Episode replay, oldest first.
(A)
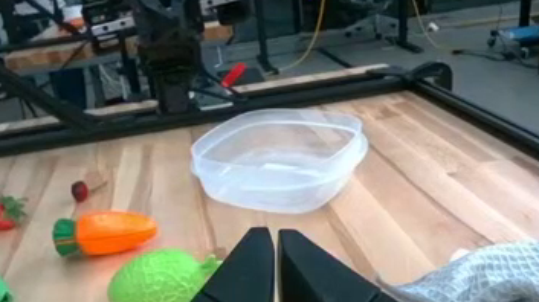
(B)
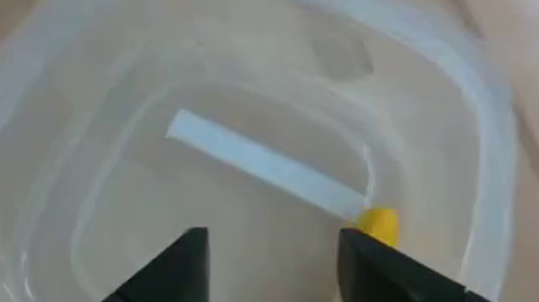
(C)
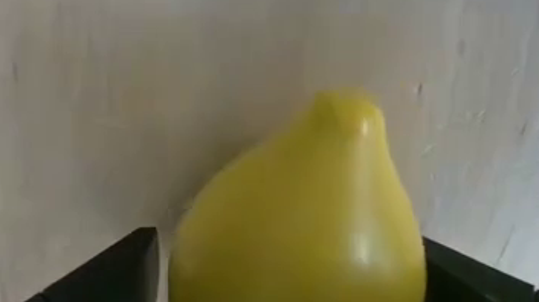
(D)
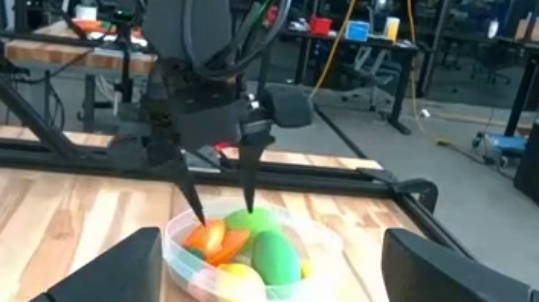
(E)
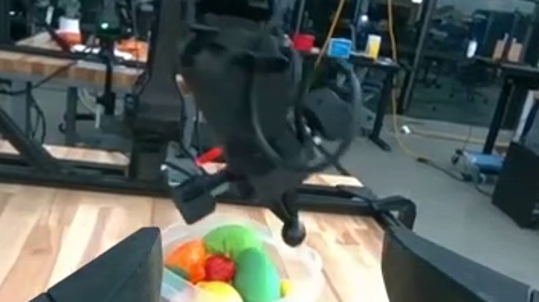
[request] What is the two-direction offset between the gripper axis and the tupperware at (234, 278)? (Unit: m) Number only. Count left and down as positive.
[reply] 0.017, 0.217
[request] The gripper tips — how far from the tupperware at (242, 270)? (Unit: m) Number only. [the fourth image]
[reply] 0.351
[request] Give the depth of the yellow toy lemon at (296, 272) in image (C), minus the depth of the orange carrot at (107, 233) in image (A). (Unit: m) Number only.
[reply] -0.358
